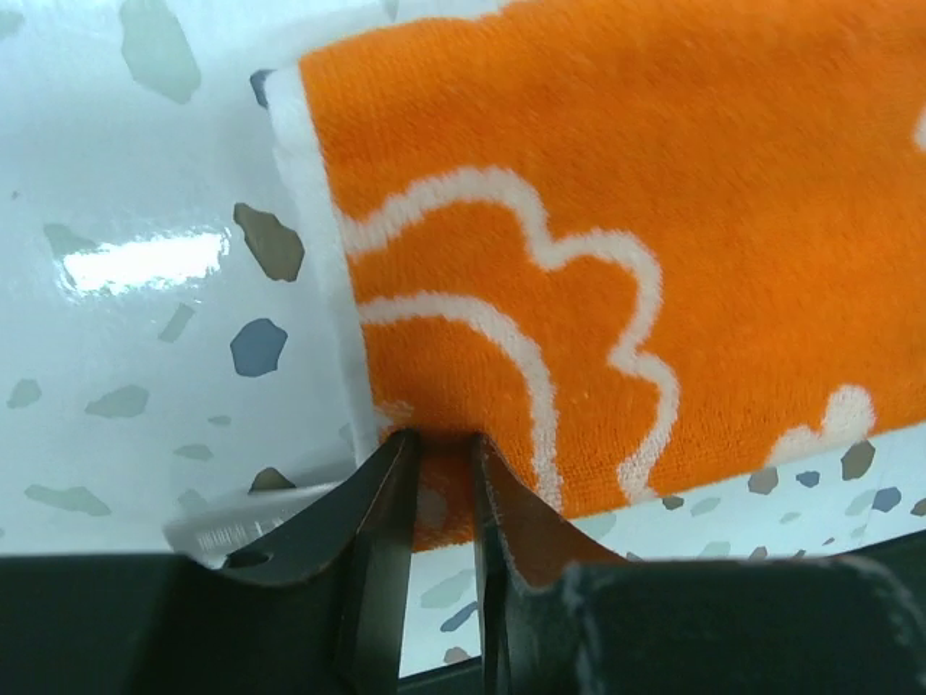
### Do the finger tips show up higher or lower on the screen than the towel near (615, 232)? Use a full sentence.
In the frame, the finger tips appear lower than the towel near (615, 232).

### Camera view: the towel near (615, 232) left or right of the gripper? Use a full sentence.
Horizontally, the towel is offset from the gripper to the right.

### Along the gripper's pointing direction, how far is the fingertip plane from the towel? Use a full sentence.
Projected onto the approach axis, the distance from the fingertips to the towel comes to 3 cm.

